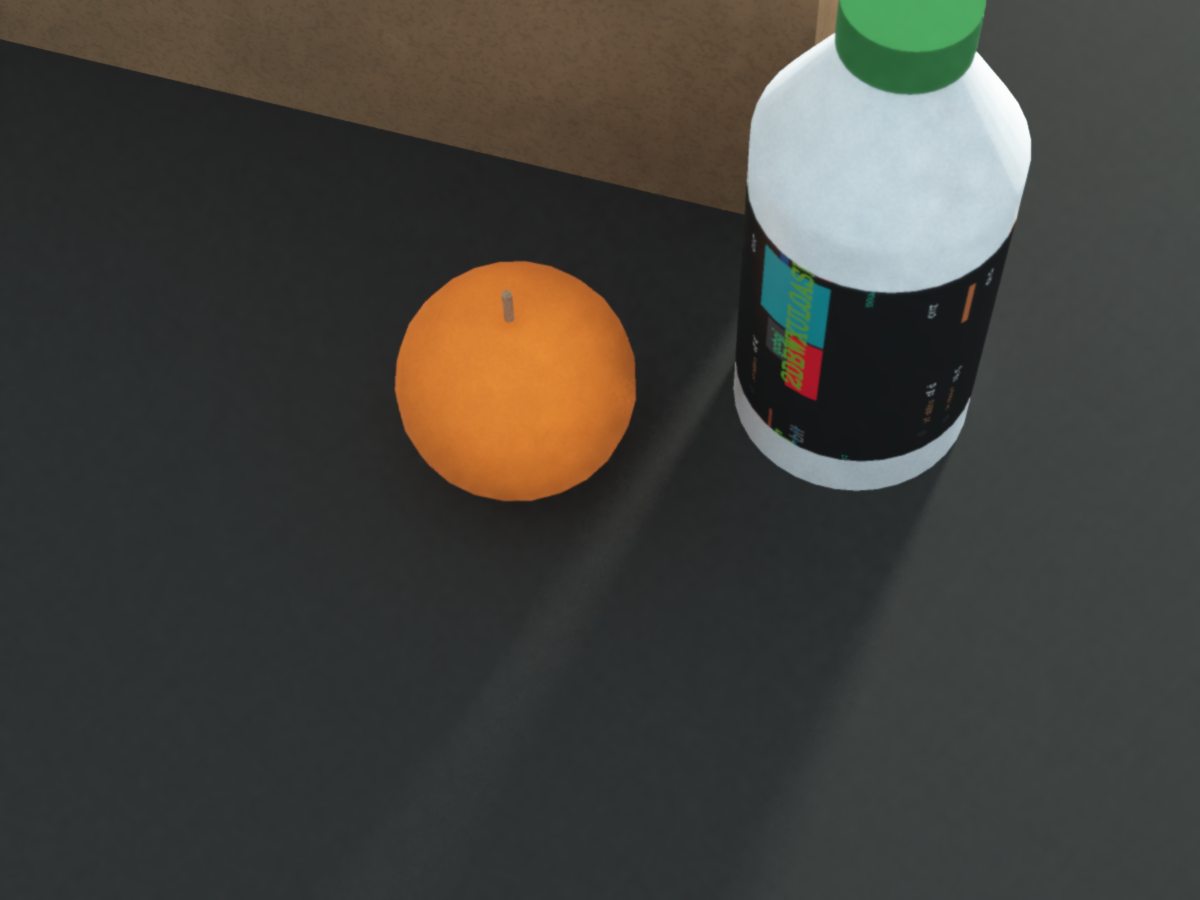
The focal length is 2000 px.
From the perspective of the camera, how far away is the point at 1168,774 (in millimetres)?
480

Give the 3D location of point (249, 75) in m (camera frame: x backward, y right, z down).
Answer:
(-0.587, -0.103, -0.110)

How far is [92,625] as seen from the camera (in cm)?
50.7

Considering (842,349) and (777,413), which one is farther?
(777,413)

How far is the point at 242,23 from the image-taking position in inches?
22.33

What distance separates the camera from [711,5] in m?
0.50

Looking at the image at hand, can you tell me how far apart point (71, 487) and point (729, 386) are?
17.7cm

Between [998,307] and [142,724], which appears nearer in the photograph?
[142,724]

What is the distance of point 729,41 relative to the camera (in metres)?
0.51

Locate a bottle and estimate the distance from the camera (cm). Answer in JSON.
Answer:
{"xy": [875, 242], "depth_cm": 43.3}

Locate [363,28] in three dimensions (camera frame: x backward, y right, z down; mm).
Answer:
(-552, -65, -117)

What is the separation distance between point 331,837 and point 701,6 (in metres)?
0.23

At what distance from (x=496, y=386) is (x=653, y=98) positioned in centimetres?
10.7

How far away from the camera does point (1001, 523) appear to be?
1.694 feet

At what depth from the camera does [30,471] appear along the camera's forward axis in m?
0.53

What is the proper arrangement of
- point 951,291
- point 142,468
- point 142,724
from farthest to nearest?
point 142,468 → point 142,724 → point 951,291

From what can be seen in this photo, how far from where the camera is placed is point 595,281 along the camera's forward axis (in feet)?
1.83

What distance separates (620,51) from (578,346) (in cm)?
9.1
